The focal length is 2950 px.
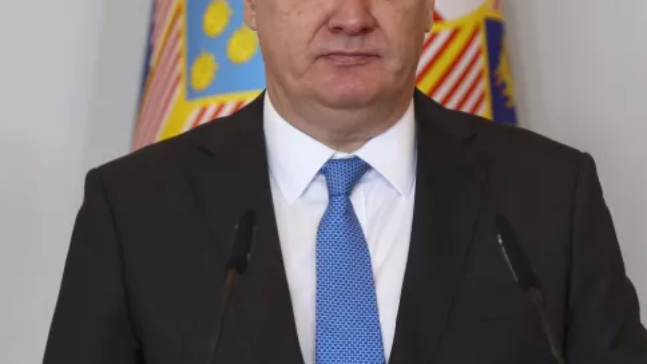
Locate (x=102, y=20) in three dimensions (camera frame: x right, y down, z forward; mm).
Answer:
(-466, -339, 6226)

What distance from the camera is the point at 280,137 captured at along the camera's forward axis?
3.83 meters

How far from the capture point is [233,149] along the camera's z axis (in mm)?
3810

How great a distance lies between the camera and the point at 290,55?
12.2 feet

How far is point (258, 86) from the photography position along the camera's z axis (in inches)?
204

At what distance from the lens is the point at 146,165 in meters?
3.85

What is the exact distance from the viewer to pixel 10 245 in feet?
20.1

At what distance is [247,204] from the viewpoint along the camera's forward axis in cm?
368

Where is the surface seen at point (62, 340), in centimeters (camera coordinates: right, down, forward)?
(-32, 20, 365)

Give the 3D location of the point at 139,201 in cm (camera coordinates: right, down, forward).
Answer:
(-23, 2, 377)

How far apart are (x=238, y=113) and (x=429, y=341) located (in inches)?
22.8

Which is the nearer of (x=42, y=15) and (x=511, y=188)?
(x=511, y=188)

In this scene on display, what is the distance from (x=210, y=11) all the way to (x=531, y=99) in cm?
128

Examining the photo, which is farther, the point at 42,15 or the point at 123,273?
the point at 42,15

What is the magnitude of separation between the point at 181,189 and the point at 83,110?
2438 millimetres

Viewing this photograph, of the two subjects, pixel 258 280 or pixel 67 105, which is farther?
pixel 67 105

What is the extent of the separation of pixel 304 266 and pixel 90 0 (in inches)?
104

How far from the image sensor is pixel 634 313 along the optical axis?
3.79 meters

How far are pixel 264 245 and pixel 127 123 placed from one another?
104 inches

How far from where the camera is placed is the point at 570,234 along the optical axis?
377 cm

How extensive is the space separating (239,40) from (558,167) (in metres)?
1.46
